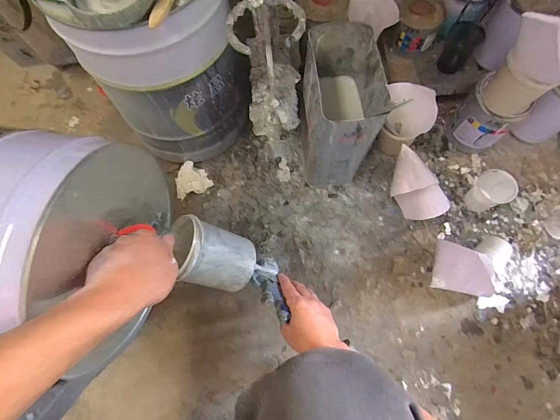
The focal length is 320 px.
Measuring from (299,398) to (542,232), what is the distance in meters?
0.668

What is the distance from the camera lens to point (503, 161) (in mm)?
705

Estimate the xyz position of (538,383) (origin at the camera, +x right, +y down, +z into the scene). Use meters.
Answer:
(0.460, 0.309, 0.570)

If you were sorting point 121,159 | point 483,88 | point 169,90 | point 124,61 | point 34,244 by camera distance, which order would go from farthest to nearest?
point 483,88 > point 169,90 > point 124,61 > point 121,159 > point 34,244

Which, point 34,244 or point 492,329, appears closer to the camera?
point 34,244

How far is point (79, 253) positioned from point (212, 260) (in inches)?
6.51

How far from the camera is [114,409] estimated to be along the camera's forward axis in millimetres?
580

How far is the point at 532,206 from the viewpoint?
66.2 centimetres

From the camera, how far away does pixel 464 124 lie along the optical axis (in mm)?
648

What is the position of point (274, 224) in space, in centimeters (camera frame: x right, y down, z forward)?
(-1.2, 3.1, 67.3)

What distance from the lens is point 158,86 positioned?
497 millimetres

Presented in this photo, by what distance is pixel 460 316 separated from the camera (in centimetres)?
60.8

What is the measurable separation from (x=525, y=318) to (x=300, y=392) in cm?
58.5

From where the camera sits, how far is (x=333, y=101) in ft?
2.063

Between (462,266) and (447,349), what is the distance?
0.157m

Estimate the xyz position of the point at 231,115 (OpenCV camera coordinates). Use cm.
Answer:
(-10.0, -19.7, 66.4)

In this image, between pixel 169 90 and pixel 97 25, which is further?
pixel 169 90

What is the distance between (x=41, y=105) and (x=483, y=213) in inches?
41.61

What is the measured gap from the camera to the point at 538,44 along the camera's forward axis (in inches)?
17.65

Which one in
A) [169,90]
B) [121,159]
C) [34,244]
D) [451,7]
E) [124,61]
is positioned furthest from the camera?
[451,7]

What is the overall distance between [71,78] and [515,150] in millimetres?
1067

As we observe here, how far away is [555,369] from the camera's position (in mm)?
572

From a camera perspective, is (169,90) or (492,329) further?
(492,329)
